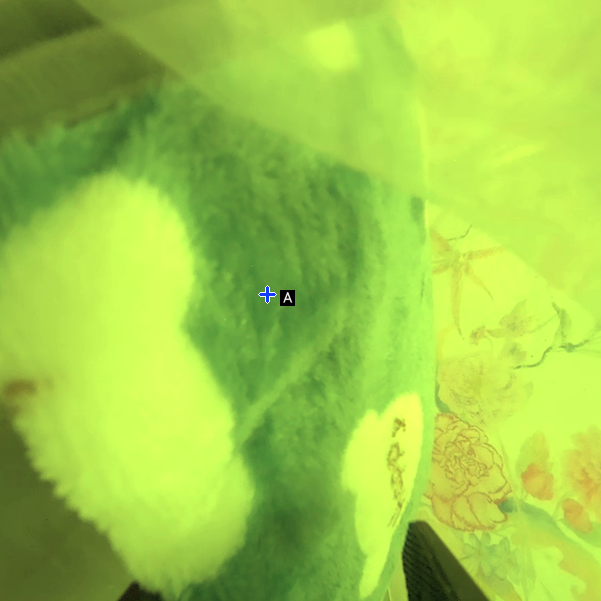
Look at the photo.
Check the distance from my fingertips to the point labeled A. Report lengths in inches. Measured from the fingertips, the point labeled A is 2.5 inches away.
